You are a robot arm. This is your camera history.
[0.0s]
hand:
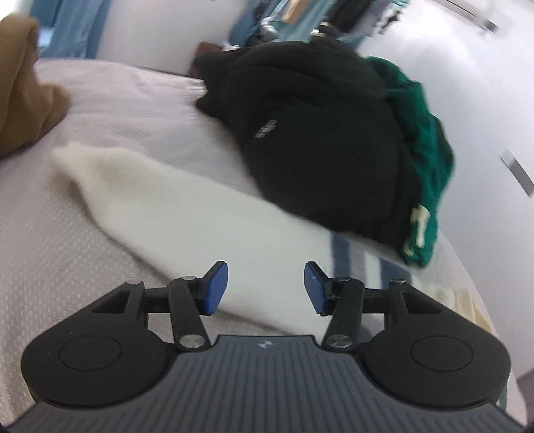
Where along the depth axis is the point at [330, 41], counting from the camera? 277 millimeters
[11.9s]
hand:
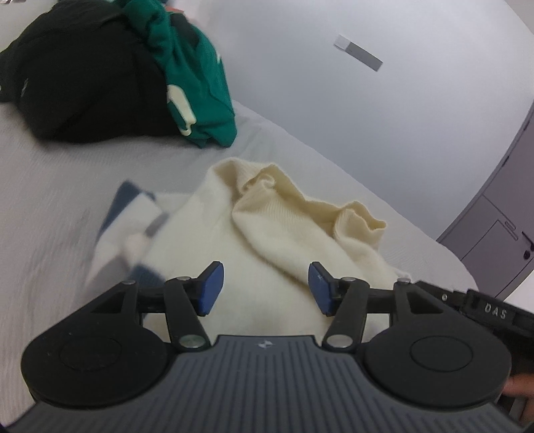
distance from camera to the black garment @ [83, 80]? 237 millimeters
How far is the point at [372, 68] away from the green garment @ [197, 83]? 1284 millimeters
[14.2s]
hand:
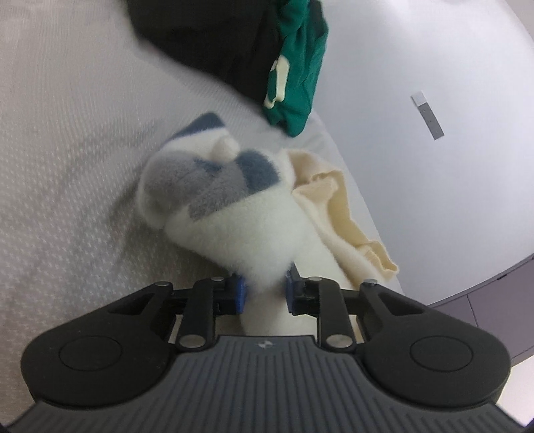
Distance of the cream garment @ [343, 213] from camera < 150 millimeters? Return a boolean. false
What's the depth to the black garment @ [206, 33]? 281 millimeters
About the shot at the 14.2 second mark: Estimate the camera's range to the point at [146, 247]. 174 millimeters
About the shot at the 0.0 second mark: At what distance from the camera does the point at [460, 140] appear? 1188 millimeters
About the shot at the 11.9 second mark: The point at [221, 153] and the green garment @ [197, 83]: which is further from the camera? the point at [221, 153]
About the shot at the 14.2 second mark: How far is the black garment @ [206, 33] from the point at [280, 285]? 345 millimeters
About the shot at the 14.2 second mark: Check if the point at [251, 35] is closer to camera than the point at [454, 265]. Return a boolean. true
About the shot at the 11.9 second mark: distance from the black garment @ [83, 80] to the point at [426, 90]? 1648 millimeters
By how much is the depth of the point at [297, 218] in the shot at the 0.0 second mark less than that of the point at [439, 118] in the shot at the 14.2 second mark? 929 millimeters
